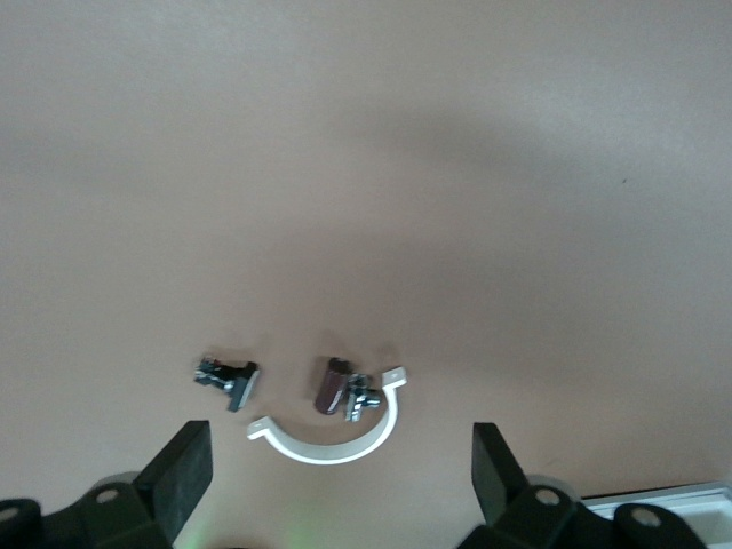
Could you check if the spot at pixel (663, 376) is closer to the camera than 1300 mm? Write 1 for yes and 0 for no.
1
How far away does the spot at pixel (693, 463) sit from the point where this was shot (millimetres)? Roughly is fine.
About 622 mm.
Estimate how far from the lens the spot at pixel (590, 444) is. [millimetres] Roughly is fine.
Depth: 592 mm.
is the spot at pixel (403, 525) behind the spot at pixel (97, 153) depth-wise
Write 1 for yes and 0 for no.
1
